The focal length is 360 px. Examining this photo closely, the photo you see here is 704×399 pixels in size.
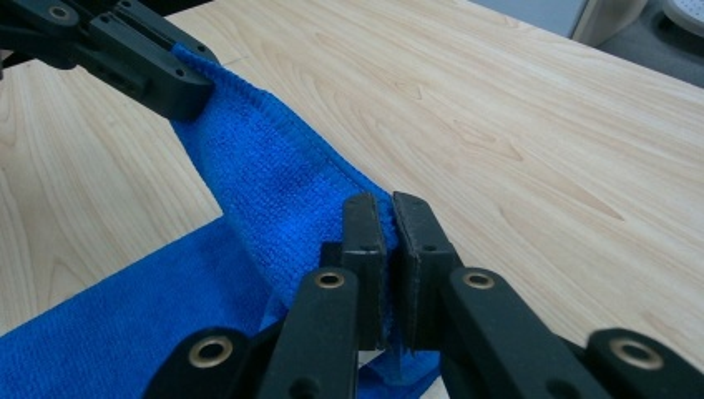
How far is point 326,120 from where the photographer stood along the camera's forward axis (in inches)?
11.67

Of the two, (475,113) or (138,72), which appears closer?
(138,72)

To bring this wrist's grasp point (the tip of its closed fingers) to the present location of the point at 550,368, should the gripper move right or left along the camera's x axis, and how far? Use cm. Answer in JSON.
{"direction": "right", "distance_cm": 1.8}

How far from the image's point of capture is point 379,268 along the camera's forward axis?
0.075 metres

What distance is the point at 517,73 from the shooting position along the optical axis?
0.332 meters

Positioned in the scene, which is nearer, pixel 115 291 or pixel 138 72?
pixel 138 72

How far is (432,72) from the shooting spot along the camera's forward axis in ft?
1.107

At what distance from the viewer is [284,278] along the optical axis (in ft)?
0.315

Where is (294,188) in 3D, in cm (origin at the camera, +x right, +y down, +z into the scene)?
(-1.7, -0.4, 11.1)

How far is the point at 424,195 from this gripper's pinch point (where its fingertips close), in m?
0.138

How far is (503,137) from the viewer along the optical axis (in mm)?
278

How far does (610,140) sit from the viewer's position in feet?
0.893

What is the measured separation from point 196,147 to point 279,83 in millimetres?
213

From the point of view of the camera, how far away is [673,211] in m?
0.229

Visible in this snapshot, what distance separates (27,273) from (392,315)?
242 millimetres

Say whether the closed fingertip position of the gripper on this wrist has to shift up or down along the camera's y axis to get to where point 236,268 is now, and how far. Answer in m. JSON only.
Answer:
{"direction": "down", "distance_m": 0.030}

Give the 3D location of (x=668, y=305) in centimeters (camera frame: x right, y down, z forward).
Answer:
(17.0, 5.6, 19.1)

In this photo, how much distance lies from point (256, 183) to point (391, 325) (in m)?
0.064

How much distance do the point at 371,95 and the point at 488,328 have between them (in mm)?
284

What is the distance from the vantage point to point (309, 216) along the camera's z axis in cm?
10.3

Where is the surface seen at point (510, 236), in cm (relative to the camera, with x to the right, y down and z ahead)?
(9.9, 2.2, 22.1)

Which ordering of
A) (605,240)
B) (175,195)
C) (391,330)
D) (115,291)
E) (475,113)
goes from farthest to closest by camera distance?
1. (475,113)
2. (175,195)
3. (605,240)
4. (115,291)
5. (391,330)

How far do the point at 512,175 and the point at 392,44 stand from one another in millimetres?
200

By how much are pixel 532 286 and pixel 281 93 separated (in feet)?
0.819

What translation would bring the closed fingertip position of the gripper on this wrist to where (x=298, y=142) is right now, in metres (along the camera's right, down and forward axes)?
(-0.026, -0.028, 0.007)

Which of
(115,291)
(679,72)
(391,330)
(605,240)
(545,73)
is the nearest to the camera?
(391,330)

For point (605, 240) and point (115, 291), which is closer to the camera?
point (115, 291)
